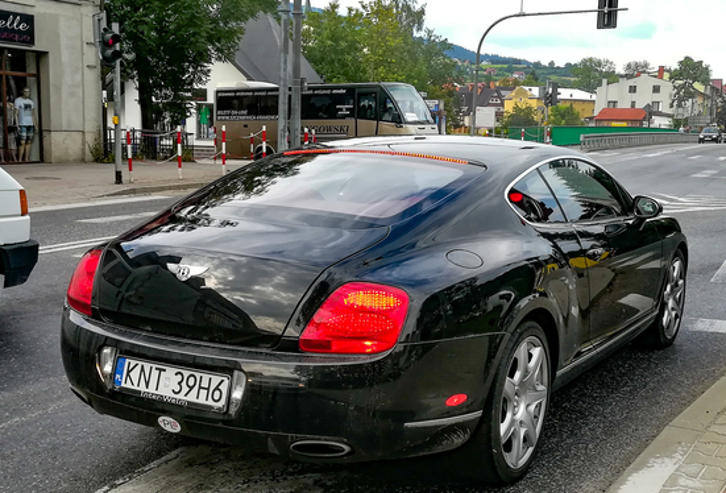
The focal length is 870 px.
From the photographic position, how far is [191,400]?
10.5ft

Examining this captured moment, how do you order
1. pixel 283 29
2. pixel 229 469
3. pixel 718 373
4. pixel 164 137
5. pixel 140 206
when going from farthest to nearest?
pixel 164 137 > pixel 283 29 > pixel 140 206 > pixel 718 373 > pixel 229 469

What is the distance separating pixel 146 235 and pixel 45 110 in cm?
2287

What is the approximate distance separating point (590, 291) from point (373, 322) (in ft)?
5.57

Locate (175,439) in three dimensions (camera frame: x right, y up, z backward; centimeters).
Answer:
(-88, -91, -412)

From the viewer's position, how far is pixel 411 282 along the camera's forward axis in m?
3.21

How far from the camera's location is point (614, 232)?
4.83m

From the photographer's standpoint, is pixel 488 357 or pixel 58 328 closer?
pixel 488 357

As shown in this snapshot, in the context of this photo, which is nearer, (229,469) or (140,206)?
(229,469)

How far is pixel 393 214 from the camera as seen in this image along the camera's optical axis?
12.0 ft

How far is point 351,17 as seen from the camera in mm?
56818

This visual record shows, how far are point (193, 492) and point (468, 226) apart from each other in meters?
1.57

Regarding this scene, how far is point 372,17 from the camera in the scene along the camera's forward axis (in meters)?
59.7

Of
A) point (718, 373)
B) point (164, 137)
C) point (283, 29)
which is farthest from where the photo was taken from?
point (164, 137)

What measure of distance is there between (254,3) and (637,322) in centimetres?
2703

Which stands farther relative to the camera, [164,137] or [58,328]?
[164,137]

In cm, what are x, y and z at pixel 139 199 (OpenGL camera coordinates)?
(-420, 88, -1640)

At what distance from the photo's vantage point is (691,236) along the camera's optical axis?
12.1m

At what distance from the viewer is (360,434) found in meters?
3.08

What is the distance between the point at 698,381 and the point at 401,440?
290 cm

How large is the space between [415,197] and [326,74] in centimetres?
5495

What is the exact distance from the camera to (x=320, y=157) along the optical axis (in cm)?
452

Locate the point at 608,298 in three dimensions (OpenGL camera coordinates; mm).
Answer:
(1312, -278, -4638)
